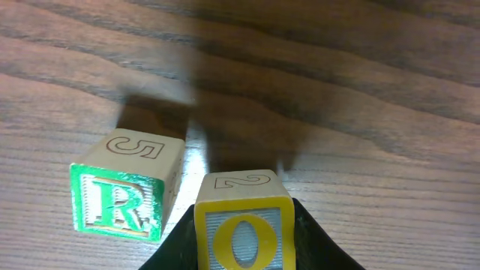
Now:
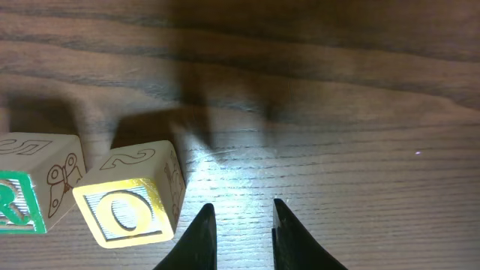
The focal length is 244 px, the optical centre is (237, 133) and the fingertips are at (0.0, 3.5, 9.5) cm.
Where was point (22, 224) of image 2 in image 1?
[137, 230]
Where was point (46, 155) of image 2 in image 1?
[170, 161]
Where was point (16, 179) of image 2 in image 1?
[147, 185]
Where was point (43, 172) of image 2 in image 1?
[169, 179]
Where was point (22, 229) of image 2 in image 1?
[136, 235]
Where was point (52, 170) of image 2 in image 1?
[172, 177]
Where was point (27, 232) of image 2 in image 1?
[140, 239]
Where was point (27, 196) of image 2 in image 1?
[156, 203]
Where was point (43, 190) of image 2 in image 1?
[166, 198]
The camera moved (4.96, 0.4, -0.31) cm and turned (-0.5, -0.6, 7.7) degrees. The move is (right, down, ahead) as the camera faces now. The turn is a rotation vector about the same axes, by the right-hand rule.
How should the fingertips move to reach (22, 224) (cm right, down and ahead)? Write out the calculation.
In image 1: (137, 230)
Lens distortion: small
With the camera's turn undone = (137, 230) rotated by (0.5, 0.6, -7.7) degrees = (154, 239)
Parallax in x = 154 - 22 = 132 px
Pixels from centre = 154 - 237 = -83 px
Depth = (focal length × move right - pixels from centre × move ahead) / parallax = (244 × 4.96 - (-83) × (-0.31)) / 132 = (1210.24 - 25.73) / 132 = 1184.51 / 132 = 9.0 cm
Right of the camera = (x - centre x) × depth / focal length = (22 - 237) × 9.0 / 244 = -7.9 cm
Down from the camera = (y - centre y) × depth / focal length = (224 - 133) × 9.0 / 244 = 3.4 cm
From the fingertips = (right, down, depth) - fingertips = (-7.9, 3.4, 9.0) - (0.0, 3.5, 9.5) = (-7.9, -0.1, -0.5) cm
Would closing now pinch that exact spot? no
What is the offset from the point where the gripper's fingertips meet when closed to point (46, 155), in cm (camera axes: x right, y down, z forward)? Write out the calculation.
In image 1: (170, 161)
Lens distortion: small
With the camera's turn undone = (170, 161) rotated by (0.5, 0.6, -7.7) degrees = (177, 167)
Parallax in x = 177 - 46 = 131 px
Pixels from centre = 177 - 237 = -60 px
Depth = (focal length × move right - pixels from centre × move ahead) / parallax = (244 × 4.96 - (-60) × (-0.31)) / 131 = (1210.24 - 18.6) / 131 = 1191.64 / 131 = 9.1 cm
Right of the camera = (x - centre x) × depth / focal length = (46 - 237) × 9.1 / 244 = -7.1 cm
Down from the camera = (y - centre y) × depth / focal length = (155 - 133) × 9.1 / 244 = 0.8 cm
From the fingertips = (right, down, depth) - fingertips = (-7.1, 0.8, 9.1) - (0.0, 3.5, 9.5) = (-7.1, -2.7, -0.4) cm
Would closing now pinch that exact spot? no
